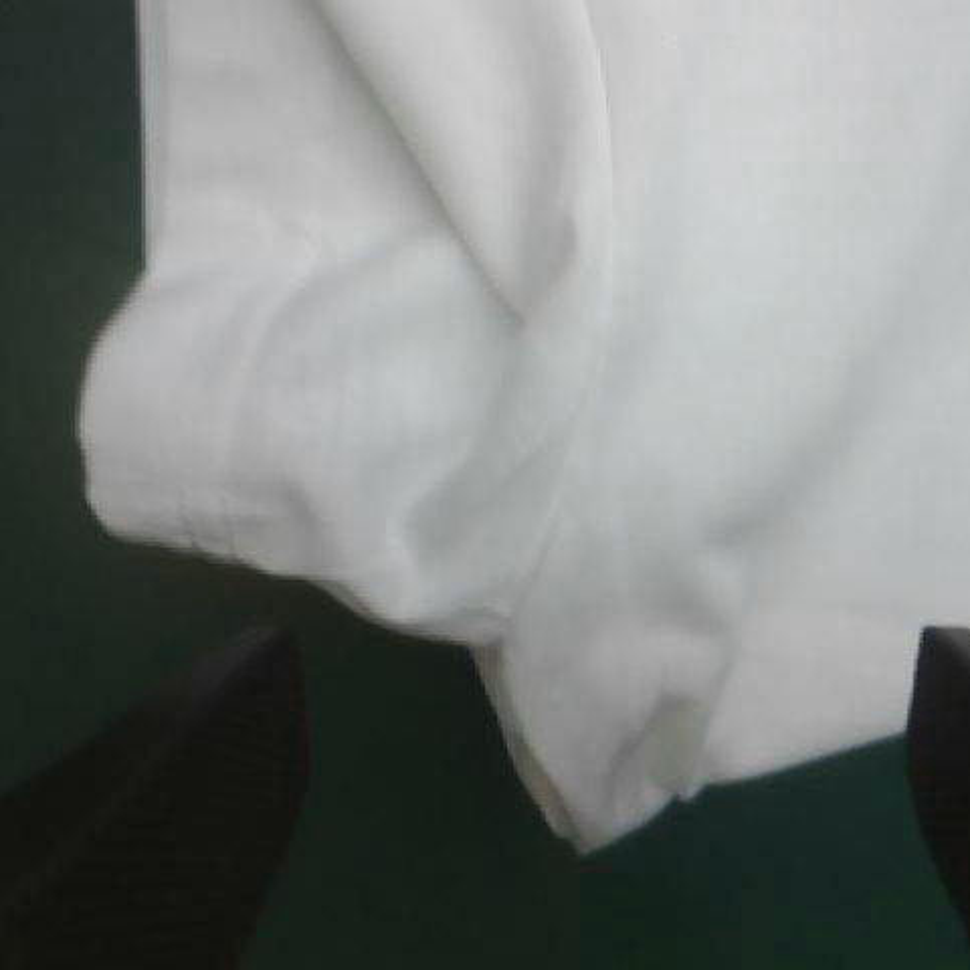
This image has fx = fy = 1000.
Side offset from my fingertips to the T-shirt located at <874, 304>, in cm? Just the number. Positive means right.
+4.2

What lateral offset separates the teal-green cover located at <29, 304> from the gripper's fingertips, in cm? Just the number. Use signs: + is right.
-9.1

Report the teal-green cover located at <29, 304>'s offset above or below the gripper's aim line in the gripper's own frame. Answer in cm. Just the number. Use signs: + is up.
+3.5

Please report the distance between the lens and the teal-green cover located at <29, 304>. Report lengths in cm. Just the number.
15.8

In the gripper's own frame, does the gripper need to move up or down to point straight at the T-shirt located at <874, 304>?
up

